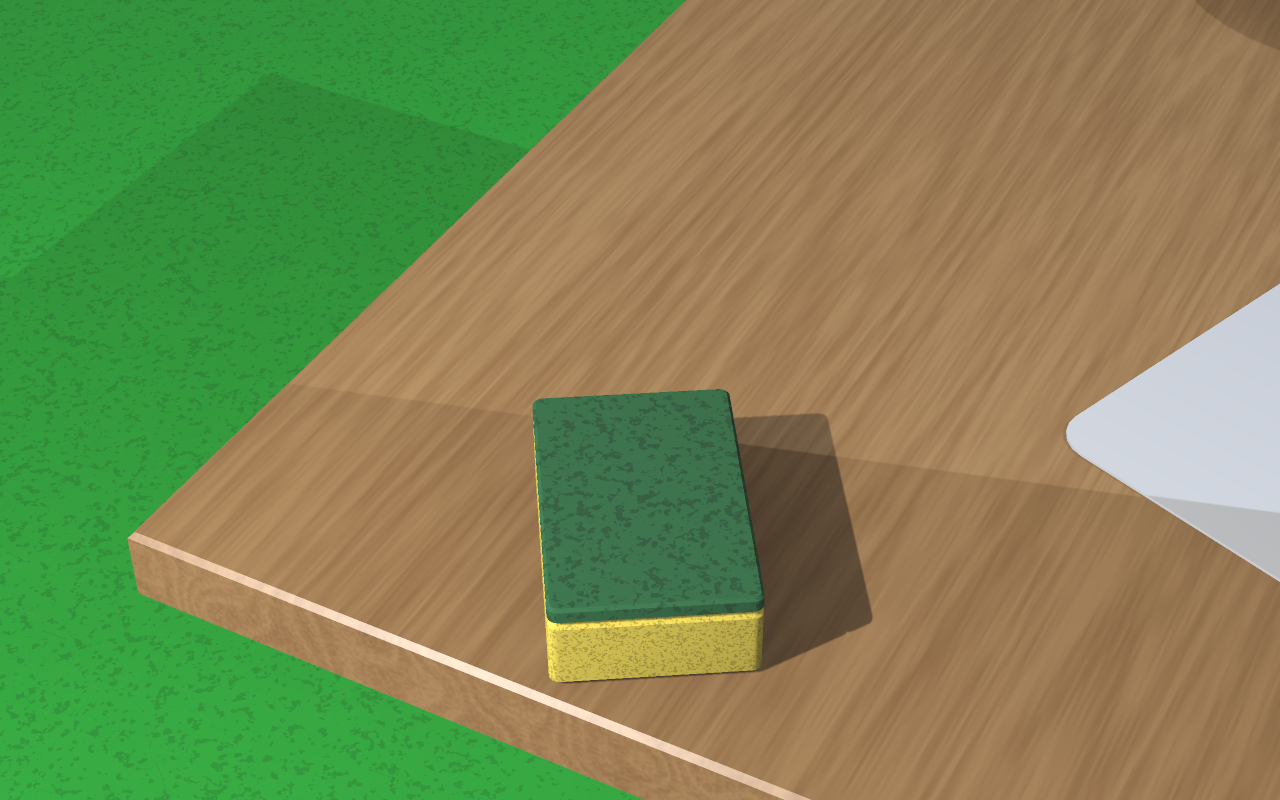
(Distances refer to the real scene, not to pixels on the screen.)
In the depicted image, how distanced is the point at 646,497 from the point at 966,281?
19.9 cm

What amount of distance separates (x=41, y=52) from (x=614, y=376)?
196.7 cm

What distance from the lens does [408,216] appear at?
2319 millimetres

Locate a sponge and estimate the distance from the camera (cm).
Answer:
(645,537), 67.0 cm

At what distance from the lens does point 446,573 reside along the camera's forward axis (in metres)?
0.70

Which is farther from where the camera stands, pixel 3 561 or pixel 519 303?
pixel 3 561

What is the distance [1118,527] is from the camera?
2.363 feet

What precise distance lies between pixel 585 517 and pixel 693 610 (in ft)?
0.16

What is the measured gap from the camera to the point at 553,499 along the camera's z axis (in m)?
0.68

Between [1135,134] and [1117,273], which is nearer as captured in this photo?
[1117,273]

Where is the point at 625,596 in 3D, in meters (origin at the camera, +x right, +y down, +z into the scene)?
(-0.004, 0.058, 0.651)

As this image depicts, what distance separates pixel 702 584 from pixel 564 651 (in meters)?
0.05

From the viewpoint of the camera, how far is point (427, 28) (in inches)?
103.21

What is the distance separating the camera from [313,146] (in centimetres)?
242.4

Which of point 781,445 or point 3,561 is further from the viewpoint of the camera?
point 3,561

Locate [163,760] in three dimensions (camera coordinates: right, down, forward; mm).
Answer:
(-375, 283, 1739)

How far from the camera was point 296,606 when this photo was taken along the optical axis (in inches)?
27.42

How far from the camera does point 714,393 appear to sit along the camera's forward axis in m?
0.72
